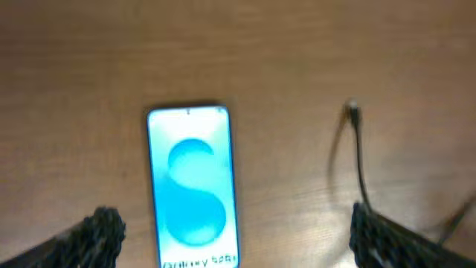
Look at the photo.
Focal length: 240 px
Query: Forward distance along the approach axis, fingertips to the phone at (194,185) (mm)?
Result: It's 108 mm.
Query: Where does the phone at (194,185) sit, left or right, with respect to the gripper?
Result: Confirmed: left.
